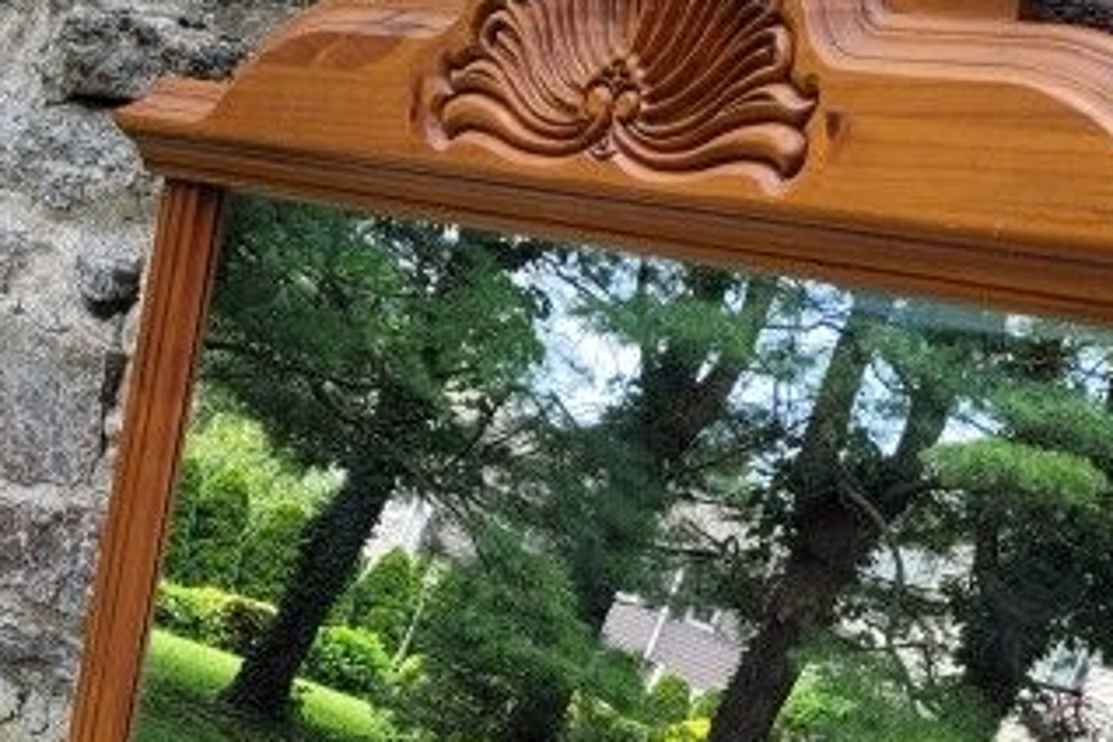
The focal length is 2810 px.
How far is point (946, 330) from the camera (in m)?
1.33
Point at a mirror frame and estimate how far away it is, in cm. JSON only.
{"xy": [845, 187], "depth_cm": 134.2}
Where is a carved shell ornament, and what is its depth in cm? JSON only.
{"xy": [635, 40], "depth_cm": 146.1}
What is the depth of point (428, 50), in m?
1.60
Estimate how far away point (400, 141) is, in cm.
161.6
